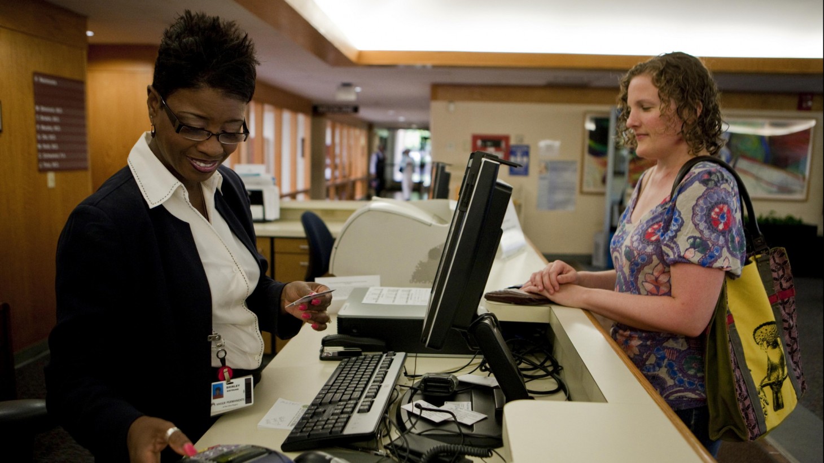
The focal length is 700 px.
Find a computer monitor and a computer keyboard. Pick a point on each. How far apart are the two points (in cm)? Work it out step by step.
Computer monitor: pixel (465, 302), depth ≈ 120.4 cm
Computer keyboard: pixel (347, 403), depth ≈ 126.2 cm
Gap across the image ≈ 27.8 cm
Depth gap = 126.2 - 120.4 = 5.8 cm
Straight-line distance = √(gap across the image² + depth gap²) = √(27.8² + 5.8²) = 28.4 cm
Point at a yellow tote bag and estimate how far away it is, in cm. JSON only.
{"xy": [752, 339], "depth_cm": 136.3}
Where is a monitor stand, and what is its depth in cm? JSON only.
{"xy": [474, 394], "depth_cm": 135.5}
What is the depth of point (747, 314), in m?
1.365
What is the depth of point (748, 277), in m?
1.361
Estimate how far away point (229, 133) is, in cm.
129.8
